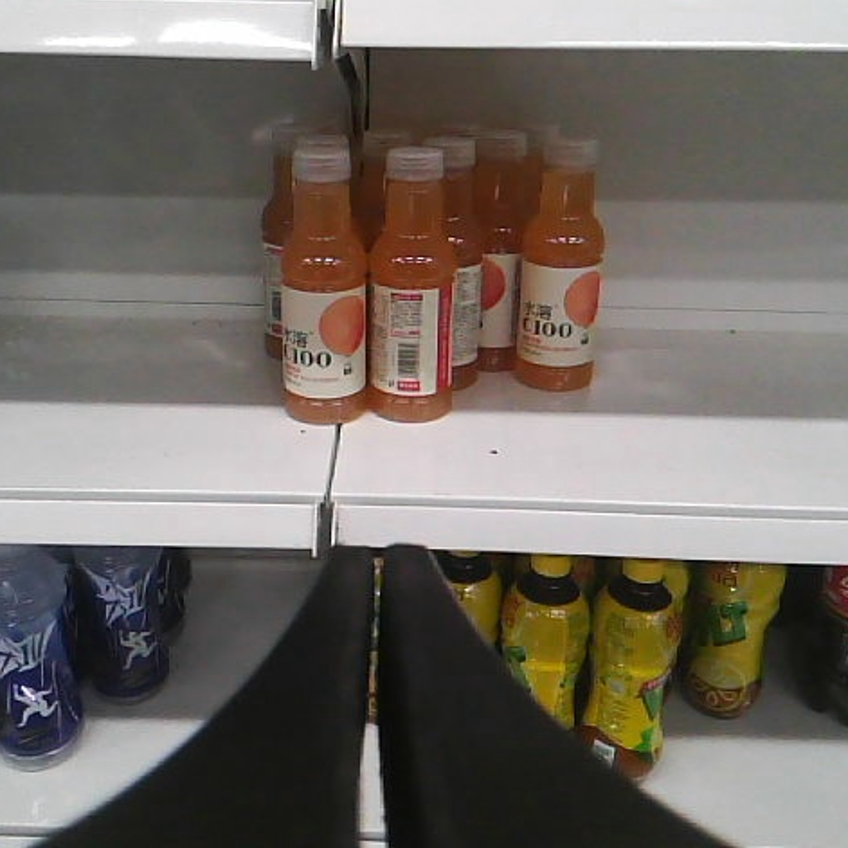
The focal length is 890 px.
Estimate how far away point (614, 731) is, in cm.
70.3
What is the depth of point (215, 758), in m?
0.069
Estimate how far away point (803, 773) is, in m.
0.737
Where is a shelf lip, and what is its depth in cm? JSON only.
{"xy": [173, 24], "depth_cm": 44.8}
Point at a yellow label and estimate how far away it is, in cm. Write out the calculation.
Position in the image: (634, 641)
Opposite edges: (595, 668), (666, 679)
Apparent span = √((666 - 595)² + (679 - 668)²) = 72 px
Physical span ≈ 5.3 cm
Distance = focal length × physical span / apparent span = 890 × 5.3 / 72 = 65.5 cm
